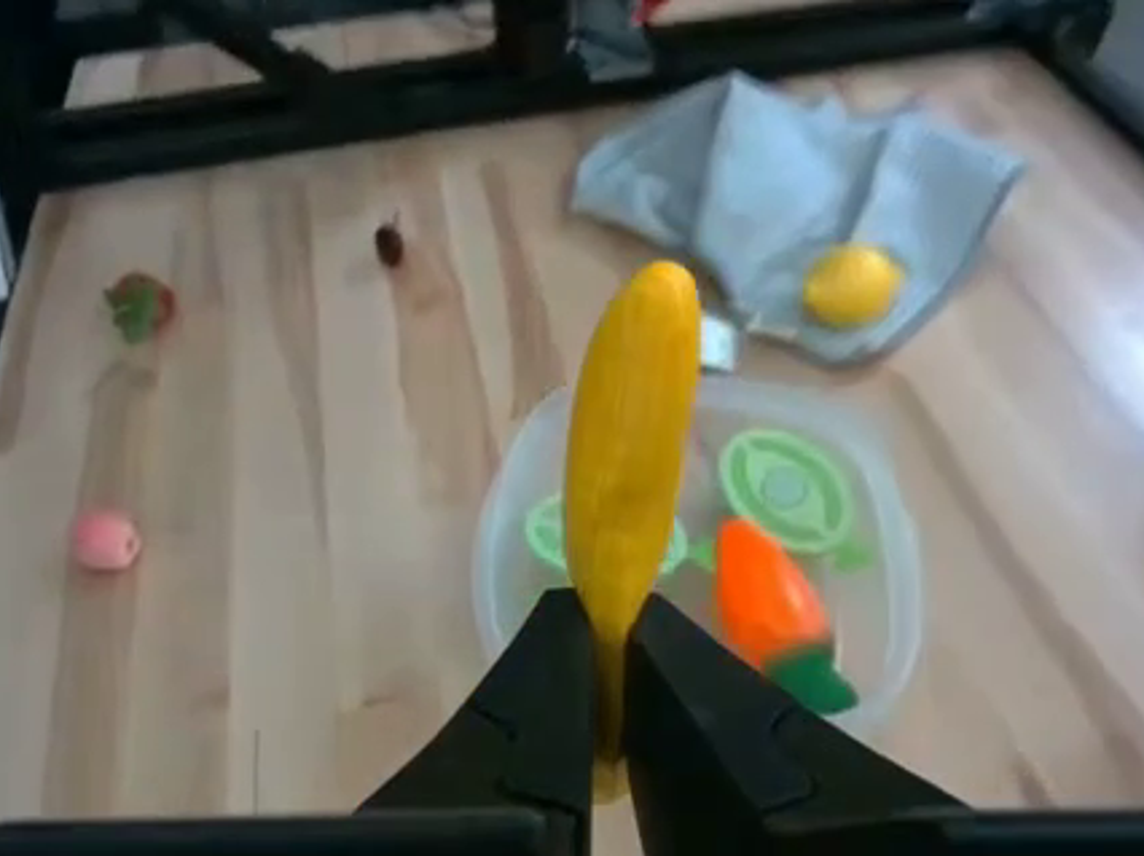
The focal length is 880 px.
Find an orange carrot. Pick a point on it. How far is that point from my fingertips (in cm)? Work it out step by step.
Where the fingertips would meet: pixel (627, 629), depth ≈ 10.9 cm
Orange carrot: pixel (766, 605), depth ≈ 34.1 cm
Ahead = object depth - fingertip depth = 34.1 - 10.9 = 23.2 cm
Right of the fingertips ≈ 7.6 cm
Down from the fingertips ≈ 3.0 cm
Straight-line distance = √(ahead² + right² + down²) = √(23.2² + 7.6² + 3.0²) = 24.6 cm
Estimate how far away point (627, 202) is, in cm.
54.3
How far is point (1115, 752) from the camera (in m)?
0.342
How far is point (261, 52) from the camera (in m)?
0.564
